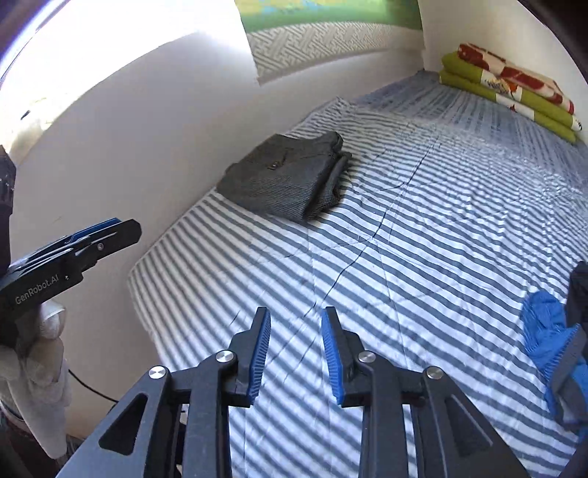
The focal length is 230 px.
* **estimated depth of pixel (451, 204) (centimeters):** 34.8
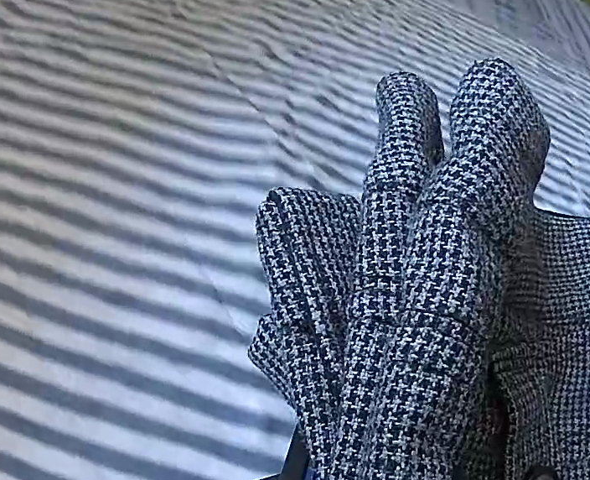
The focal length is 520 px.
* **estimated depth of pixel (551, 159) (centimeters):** 54.0
